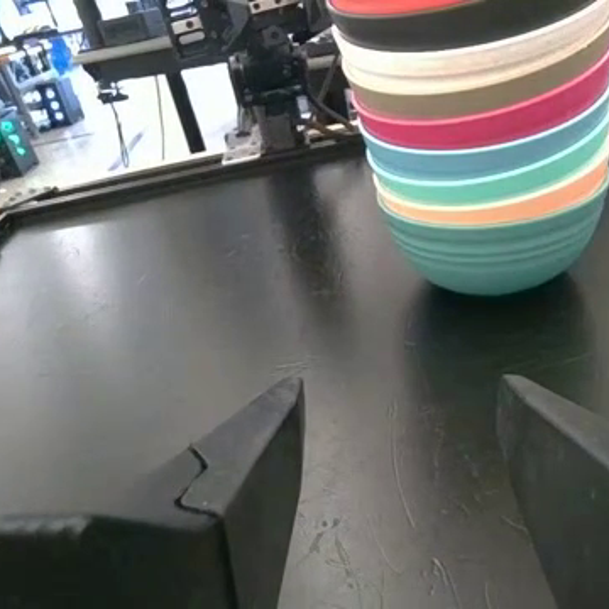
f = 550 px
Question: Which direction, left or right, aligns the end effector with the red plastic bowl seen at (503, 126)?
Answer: Right.

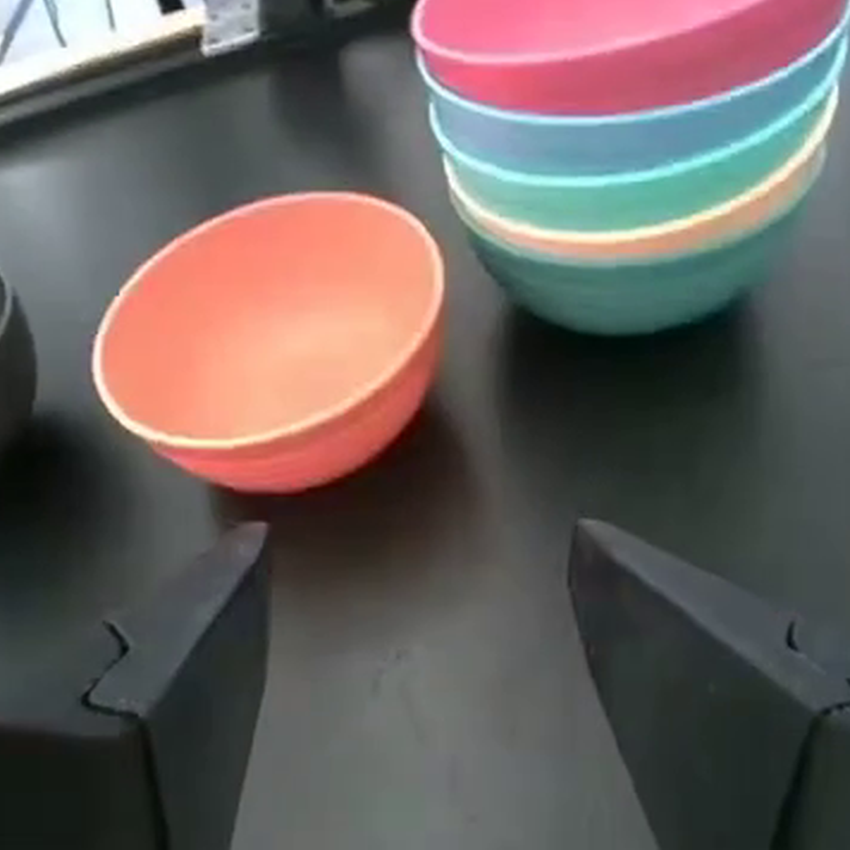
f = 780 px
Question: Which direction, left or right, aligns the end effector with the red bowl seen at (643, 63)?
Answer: Right.

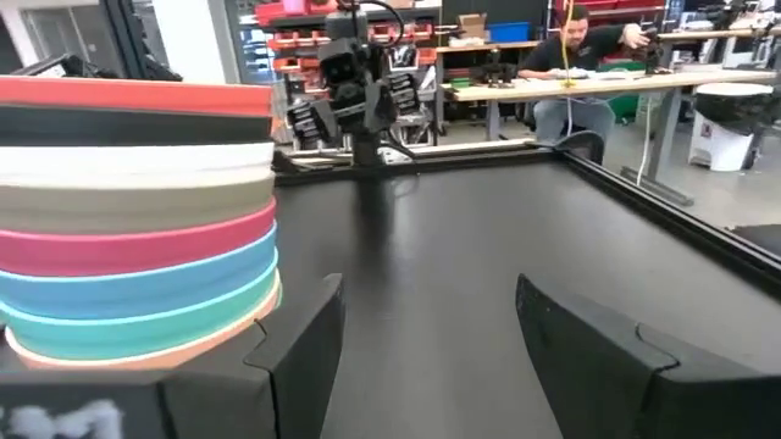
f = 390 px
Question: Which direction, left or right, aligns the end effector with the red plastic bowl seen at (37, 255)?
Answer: Left.

